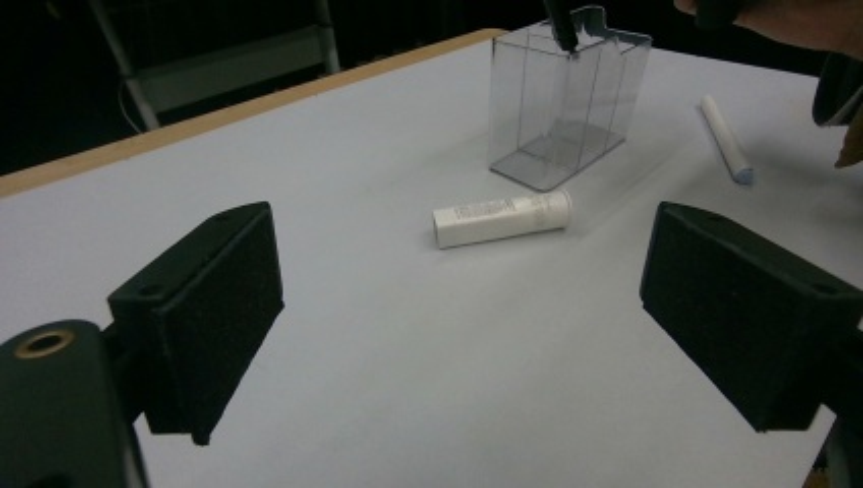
farther target (the white pen located at 741,171, the white tube located at 507,218): The white pen.
estimated width of the white tube located at 507,218: 0.024 m.
the white tube located at 507,218 actual length: 0.088 m.
